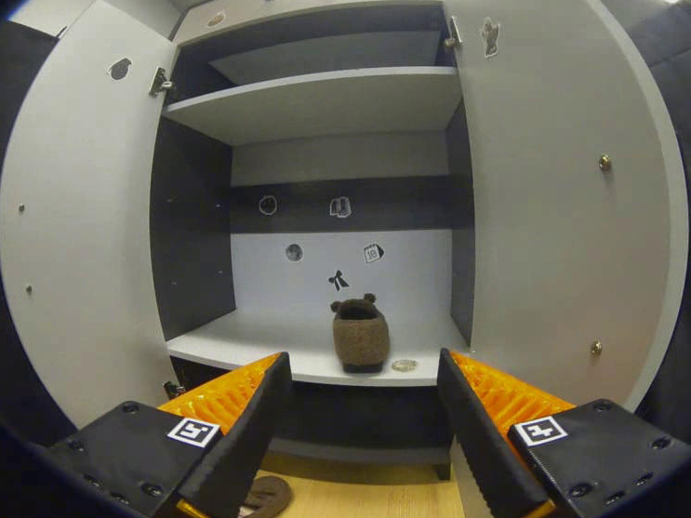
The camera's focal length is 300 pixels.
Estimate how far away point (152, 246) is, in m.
0.372
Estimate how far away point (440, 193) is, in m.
0.580
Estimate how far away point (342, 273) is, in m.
0.598
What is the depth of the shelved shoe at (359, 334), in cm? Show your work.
Real size: about 7.7 cm
Endpoints: (332, 337), (389, 332)
Size in pixels = sqrt((389 - 332)^2 + (337 - 332)^2) = 57 px
Distance from the camera = focal length * real size / size in pixels = 300 * 7.7 / 57 = 40.5 cm
